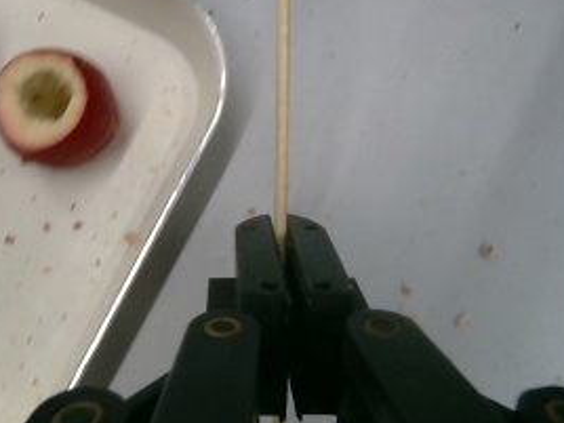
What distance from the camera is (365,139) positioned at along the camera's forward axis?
0.134 metres

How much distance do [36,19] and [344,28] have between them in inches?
3.58

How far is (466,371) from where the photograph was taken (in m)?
0.129

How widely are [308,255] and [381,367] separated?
28mm

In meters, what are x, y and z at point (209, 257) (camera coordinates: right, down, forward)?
(-0.021, 0.013, 0.127)

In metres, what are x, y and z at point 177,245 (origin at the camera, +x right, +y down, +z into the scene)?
(-0.030, 0.010, 0.127)

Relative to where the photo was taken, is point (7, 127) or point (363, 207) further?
point (363, 207)

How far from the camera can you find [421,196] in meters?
0.134

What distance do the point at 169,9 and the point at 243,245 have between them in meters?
0.072

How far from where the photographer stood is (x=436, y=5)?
0.461 feet

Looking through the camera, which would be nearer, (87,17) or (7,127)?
(7,127)

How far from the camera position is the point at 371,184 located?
0.133 meters

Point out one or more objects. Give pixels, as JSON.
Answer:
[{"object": "wooden skewer", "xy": [283, 102]}]

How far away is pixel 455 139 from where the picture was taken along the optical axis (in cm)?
13.6

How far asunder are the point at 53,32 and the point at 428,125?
4.43 inches

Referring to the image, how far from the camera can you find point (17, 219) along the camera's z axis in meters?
0.121

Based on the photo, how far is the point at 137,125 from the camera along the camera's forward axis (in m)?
0.127
